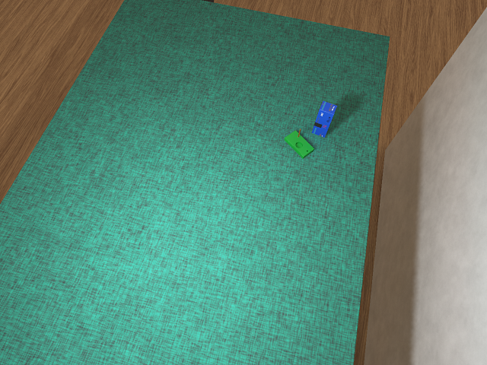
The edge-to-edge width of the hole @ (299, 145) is 0.9 inches.
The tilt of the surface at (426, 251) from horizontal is 90 degrees.
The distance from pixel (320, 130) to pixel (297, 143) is 3.3 inches.
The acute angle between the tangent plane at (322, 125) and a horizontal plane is 90 degrees.
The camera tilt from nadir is 26 degrees.
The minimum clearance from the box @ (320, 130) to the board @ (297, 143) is 1.7 inches.
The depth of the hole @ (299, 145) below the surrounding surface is 0.3 inches.
